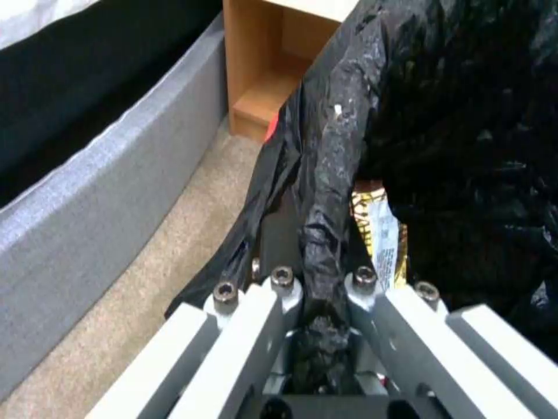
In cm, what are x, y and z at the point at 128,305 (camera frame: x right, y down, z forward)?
(-26.3, 12.7, 49.4)

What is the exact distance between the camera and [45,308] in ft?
1.343

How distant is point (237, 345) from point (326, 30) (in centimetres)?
86.0

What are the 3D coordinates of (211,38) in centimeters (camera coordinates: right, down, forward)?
(-15.4, -29.6, 65.3)

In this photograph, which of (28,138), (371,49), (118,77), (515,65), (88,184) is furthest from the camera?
(118,77)

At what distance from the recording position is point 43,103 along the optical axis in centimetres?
37.0

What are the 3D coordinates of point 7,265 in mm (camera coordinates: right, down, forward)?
(-337, 53, 348)

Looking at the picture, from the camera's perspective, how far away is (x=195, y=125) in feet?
2.058

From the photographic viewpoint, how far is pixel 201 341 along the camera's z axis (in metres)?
0.078

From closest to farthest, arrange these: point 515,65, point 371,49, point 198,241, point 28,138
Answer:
1. point 371,49
2. point 515,65
3. point 28,138
4. point 198,241

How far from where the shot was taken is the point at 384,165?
0.696 ft

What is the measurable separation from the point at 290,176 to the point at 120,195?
42.5cm

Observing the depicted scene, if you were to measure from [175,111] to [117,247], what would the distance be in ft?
0.706

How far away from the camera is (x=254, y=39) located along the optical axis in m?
0.713

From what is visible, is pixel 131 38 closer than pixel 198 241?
Yes

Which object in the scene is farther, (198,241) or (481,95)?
(198,241)

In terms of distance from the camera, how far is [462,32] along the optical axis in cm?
15.5

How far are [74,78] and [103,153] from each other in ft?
0.278

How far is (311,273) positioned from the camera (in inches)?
3.63

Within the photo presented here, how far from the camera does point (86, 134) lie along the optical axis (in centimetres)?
43.1

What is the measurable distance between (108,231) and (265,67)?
531 millimetres

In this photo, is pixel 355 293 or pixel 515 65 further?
pixel 515 65

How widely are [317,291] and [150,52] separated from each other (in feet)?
1.777
